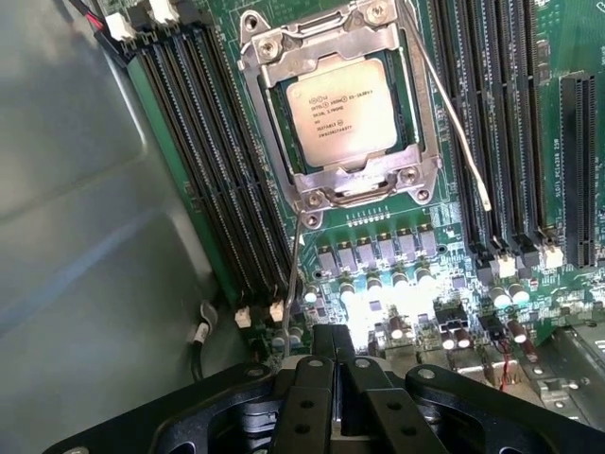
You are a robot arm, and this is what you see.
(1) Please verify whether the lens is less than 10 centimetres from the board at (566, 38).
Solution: no
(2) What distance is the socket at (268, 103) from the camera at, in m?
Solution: 0.168 metres
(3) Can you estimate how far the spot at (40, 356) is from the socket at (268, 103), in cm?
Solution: 12.8 centimetres
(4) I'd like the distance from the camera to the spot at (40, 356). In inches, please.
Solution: 4.2 inches
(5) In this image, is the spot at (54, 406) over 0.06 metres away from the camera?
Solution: yes
